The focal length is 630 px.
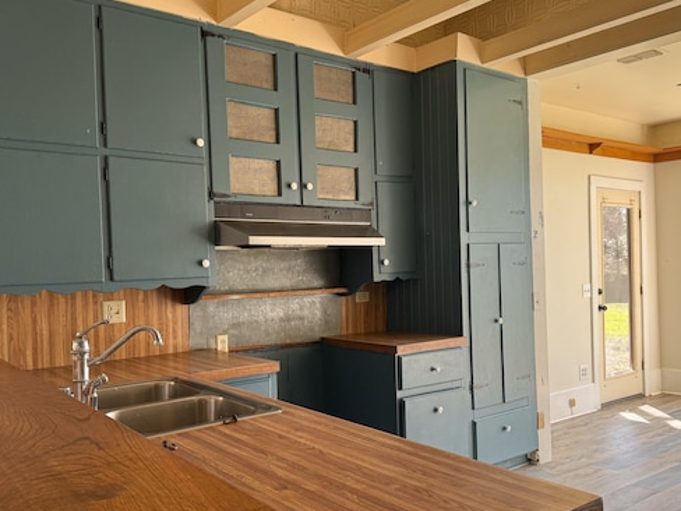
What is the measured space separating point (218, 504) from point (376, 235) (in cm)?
295

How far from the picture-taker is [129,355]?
3.03 metres

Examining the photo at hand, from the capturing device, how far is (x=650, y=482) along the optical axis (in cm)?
397

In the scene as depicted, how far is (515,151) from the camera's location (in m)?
4.11

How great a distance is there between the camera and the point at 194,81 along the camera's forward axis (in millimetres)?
2972

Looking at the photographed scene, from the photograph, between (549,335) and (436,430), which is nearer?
(436,430)

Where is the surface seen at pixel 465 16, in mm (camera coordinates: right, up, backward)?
(833, 1602, -4312)

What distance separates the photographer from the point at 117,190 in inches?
107

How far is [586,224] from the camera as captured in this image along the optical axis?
6015 mm

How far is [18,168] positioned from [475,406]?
9.08 feet

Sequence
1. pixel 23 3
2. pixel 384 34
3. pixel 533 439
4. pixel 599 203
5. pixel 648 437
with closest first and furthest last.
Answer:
pixel 23 3 < pixel 384 34 < pixel 533 439 < pixel 648 437 < pixel 599 203

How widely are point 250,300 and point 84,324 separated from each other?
94cm

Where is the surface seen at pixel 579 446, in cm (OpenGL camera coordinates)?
(178, -142, -476)

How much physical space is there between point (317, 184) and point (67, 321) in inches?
57.0

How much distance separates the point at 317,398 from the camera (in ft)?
12.4

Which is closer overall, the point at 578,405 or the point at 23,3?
the point at 23,3

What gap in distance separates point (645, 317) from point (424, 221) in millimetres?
3904

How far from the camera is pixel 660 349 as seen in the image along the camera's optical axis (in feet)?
22.5

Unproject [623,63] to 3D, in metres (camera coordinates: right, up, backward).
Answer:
(2.03, 1.38, -4.68)

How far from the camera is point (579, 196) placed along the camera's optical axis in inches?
234

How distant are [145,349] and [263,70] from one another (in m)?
1.54

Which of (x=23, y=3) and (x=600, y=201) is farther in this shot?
(x=600, y=201)

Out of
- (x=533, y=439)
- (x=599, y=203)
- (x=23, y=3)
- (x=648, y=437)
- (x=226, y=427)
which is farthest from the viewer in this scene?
(x=599, y=203)
